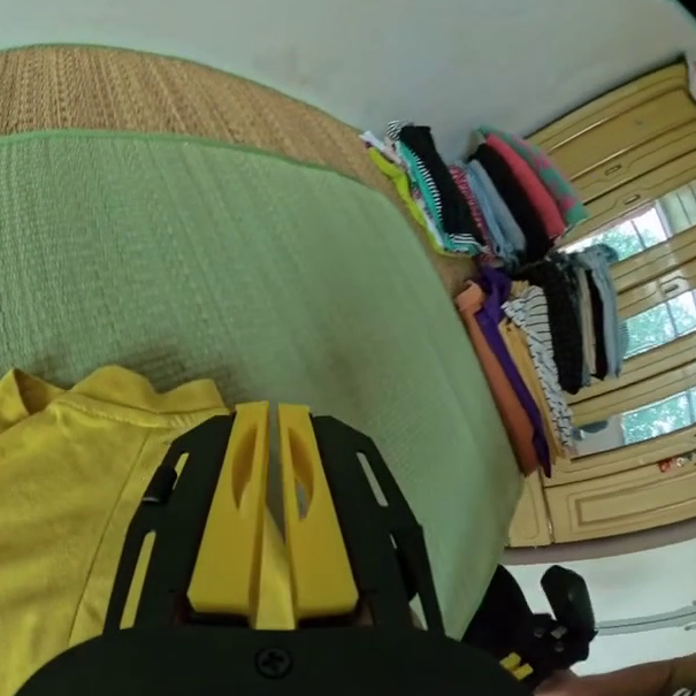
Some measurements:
Is distance camera to the green woven mat located at 119,247 smaller than 0.1 m? Answer yes or no. no
Estimate how far from the lens point 62,385 is. 0.144 m, roughly.
Between point 28,560 and point 287,333, which is further from where the shot was taken? The more distant is point 287,333.
depth of point 41,184 0.180 m or so.
